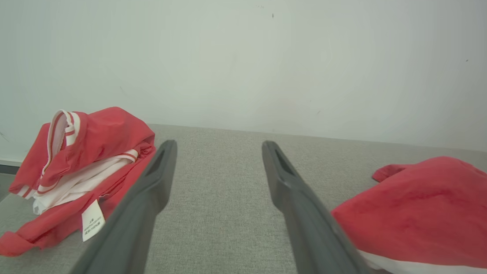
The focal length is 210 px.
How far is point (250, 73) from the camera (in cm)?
58.7
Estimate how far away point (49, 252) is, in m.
0.211
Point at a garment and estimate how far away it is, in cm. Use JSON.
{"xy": [100, 138], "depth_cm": 25.2}
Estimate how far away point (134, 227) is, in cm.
6.6
